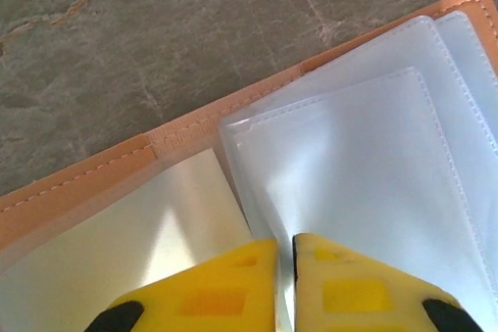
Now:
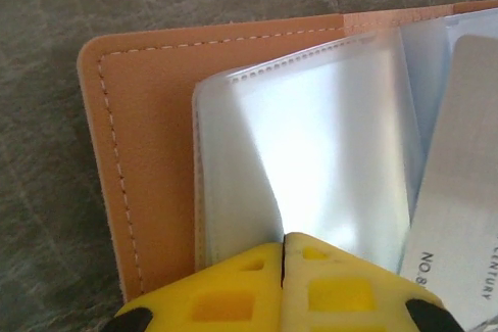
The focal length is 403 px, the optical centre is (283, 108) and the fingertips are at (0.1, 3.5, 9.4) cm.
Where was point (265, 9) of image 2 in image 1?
[80, 131]
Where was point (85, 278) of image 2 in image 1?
out of view
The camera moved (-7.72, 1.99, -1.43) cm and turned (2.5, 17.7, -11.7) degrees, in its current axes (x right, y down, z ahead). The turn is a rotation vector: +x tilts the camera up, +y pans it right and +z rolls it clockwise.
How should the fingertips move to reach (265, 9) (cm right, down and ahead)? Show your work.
In image 1: (80, 131)
Lens distortion: small
Without the rotation = (80, 131) rotated by (-2.5, -17.7, 11.7) degrees = (-114, 90)
Shift in x = -114 - 265 = -379 px
Pixels from centre = -114 - 283 = -397 px
Depth = (focal length × move right - pixels from centre × move ahead) / shift = (403 × (-7.72) - (-397) × (-1.43)) / (-379) = (-3111.16 - 567.71) / (-379) = -3678.87 / (-379) = 9.7 cm
Right of the camera = (x - centre x) × depth / focal length = (265 - 283) × 9.7 / 403 = -0.4 cm
Down from the camera = (y - centre y) × depth / focal length = (9 - 108) × 9.7 / 403 = -2.4 cm
Offset = (right, down, depth) - fingertips = (-0.4, -2.4, 9.7) - (0.1, 3.5, 9.4) = (-0.5, -5.9, 0.3) cm
Would the fingertips close on that exact spot? no
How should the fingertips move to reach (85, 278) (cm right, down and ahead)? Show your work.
In image 1: out of view, so can't triangulate
Depth ≈ 8.0 cm
Right of the camera = (x - centre x) × depth / focal length = (85 - 283) × 8.0 / 403 = -3.9 cm
Down from the camera = (y - centre y) × depth / focal length = (278 - 108) × 8.0 / 403 = 3.4 cm
Offset = (right, down, depth) - fingertips = (-3.9, 3.4, 8.0) - (0.1, 3.5, 9.4) = (-4.0, -0.1, -1.4) cm
Would the fingertips close on that exact spot? maybe
